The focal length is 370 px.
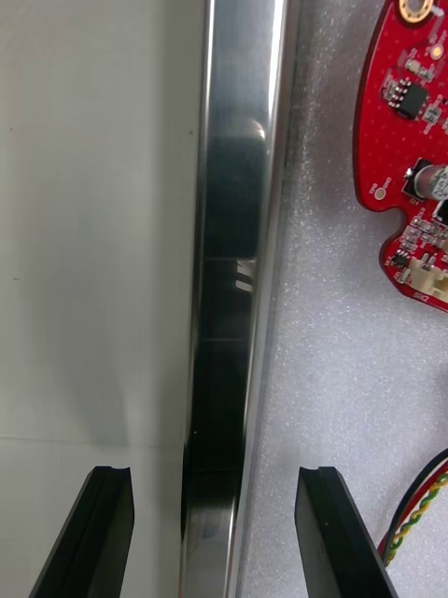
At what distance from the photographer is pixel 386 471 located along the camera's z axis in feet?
0.36

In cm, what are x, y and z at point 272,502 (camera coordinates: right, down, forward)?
(1.7, 6.3, 11.3)

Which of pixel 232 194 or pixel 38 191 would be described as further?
pixel 38 191

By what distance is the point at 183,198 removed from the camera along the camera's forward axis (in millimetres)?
86

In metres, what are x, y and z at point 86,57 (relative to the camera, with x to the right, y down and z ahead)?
(-0.027, -0.050, 0.076)

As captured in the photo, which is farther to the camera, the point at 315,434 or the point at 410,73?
the point at 315,434

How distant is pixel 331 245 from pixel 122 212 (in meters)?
0.05

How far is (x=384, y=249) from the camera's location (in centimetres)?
7.7

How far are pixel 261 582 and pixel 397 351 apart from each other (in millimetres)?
93

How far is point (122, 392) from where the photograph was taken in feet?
0.34

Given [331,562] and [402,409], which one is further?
[402,409]

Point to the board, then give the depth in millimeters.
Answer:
(405,121), 67 millimeters

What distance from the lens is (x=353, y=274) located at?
8.9cm

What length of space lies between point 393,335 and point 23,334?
3.80 inches

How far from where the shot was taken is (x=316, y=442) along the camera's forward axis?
10.6cm

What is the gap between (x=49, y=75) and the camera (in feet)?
0.25

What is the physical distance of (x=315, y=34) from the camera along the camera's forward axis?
0.238ft
